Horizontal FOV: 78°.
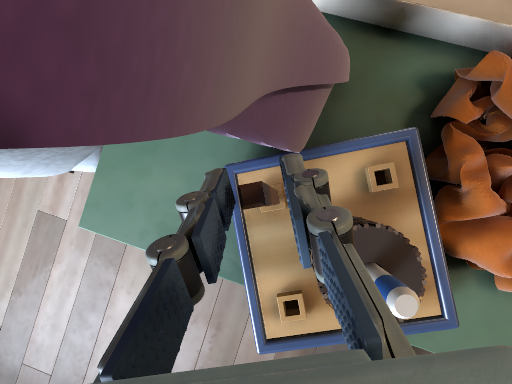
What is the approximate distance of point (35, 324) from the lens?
1.320 m

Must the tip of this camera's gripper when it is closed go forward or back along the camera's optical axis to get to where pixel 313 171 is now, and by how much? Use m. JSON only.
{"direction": "back", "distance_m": 0.022}

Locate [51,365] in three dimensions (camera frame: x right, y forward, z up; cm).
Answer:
(-84.9, 130.7, -72.1)

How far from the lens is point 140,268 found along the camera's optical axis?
127.8 centimetres

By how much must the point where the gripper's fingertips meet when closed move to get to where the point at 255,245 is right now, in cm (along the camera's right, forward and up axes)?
(0.0, 13.9, -5.1)

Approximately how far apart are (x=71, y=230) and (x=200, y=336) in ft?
2.269

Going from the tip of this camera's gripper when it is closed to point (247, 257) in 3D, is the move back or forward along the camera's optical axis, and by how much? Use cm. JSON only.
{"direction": "forward", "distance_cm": 13.8}

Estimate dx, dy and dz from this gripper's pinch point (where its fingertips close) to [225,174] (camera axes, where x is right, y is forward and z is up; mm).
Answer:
(-17, 11, 12)

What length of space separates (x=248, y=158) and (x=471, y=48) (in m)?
0.275

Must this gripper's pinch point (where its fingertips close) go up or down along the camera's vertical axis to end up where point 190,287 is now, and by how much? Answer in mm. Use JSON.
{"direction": "down", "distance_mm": 34}

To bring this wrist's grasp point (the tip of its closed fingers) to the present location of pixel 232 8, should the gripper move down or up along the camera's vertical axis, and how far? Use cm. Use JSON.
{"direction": "up", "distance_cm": 4.6}

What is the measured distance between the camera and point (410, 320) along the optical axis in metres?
0.294

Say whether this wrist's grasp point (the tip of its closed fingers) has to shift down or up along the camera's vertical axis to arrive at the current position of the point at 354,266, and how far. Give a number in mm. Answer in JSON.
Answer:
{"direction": "down", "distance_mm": 19}

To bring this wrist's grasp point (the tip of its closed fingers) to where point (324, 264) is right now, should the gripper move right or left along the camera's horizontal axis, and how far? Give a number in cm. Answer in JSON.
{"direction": "right", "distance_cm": 2.2}

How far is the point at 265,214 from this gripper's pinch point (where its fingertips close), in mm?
141

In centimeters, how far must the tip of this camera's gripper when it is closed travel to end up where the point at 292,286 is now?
16.5

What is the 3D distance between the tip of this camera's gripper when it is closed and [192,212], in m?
0.041

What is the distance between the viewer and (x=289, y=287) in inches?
11.99

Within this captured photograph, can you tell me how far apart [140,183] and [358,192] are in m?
0.254

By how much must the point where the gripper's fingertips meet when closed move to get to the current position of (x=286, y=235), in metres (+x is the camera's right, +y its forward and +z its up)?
(0.030, 0.136, -0.040)
